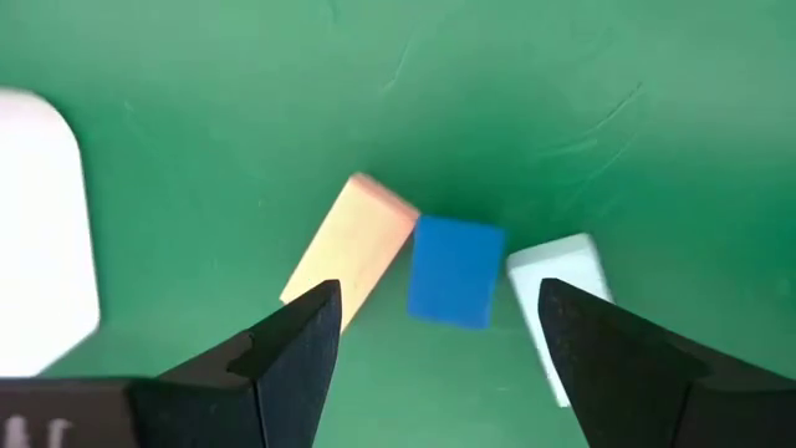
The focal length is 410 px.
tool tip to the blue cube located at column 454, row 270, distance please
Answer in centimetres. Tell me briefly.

Approximately 3.0 centimeters.

